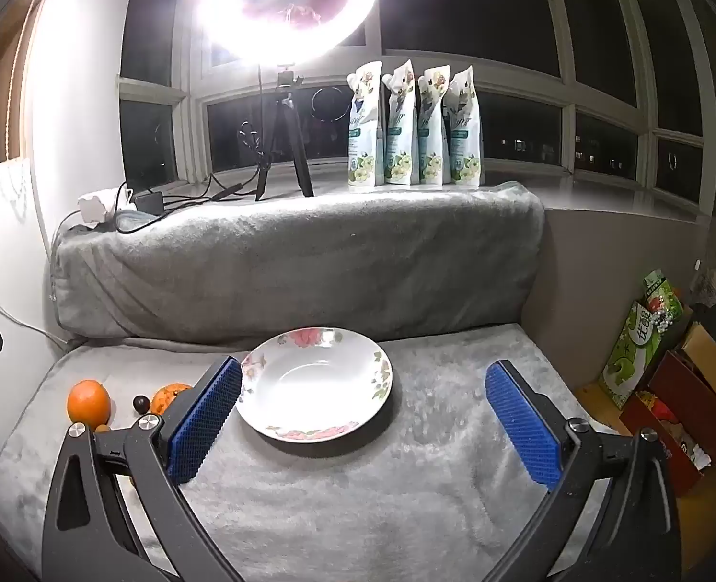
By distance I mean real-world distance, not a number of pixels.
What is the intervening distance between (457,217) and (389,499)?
1.025ft

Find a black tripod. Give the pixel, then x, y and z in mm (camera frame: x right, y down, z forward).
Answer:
[298, 149], at (-86, -200, 380)

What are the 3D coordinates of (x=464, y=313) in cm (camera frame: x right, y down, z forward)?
(14.7, 3.3, 39.2)

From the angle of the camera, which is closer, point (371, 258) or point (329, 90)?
point (371, 258)

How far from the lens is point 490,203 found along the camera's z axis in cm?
33.7

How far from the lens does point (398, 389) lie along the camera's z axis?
12.78 inches

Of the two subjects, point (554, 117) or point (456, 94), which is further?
point (554, 117)

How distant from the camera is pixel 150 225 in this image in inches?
13.08

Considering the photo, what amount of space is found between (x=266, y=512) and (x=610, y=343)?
2.402ft

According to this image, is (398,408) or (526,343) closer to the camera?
(398,408)

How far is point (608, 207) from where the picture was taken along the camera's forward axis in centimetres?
37.2

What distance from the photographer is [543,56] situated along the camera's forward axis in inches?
30.43

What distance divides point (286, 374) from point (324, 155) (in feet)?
3.007

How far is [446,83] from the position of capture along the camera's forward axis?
39.1cm

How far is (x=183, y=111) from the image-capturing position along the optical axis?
808 millimetres

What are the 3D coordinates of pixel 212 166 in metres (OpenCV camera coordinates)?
(-0.589, -0.493, 1.004)

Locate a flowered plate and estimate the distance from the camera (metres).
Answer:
[311, 386], 0.332 metres

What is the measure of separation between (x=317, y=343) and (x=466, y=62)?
1.125 meters

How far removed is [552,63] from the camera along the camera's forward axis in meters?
0.782
